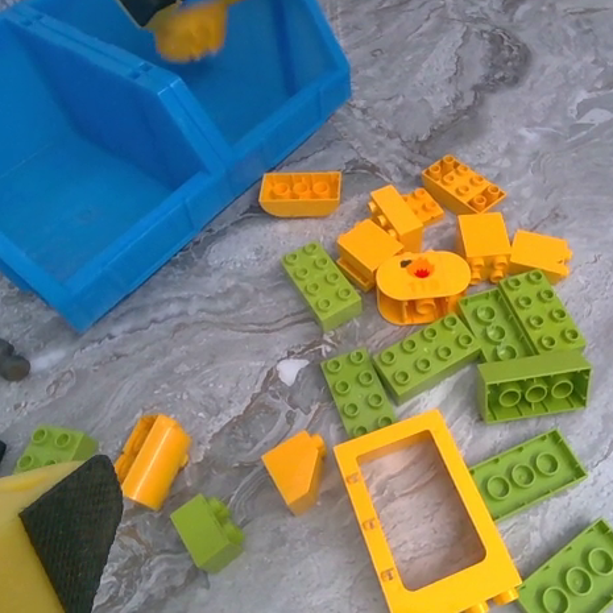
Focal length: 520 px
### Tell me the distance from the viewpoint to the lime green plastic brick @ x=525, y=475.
Estimated at 11.7 inches.

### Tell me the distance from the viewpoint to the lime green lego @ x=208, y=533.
Estimated at 10.5 inches.

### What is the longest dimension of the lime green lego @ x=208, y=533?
Maybe 1.6 inches.

